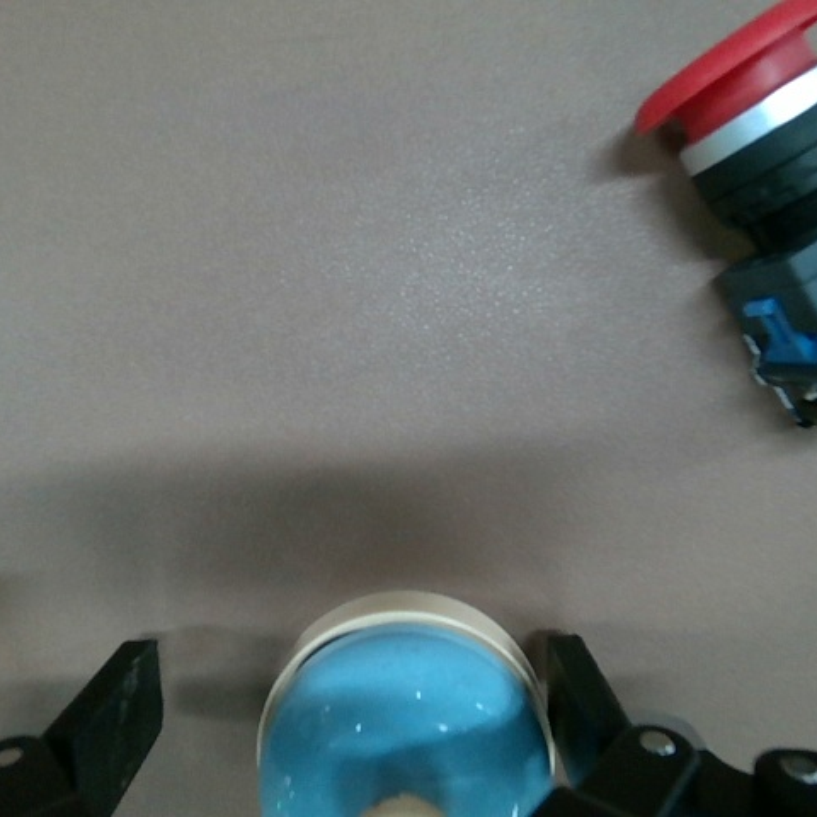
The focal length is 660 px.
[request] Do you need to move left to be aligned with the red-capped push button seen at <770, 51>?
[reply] No
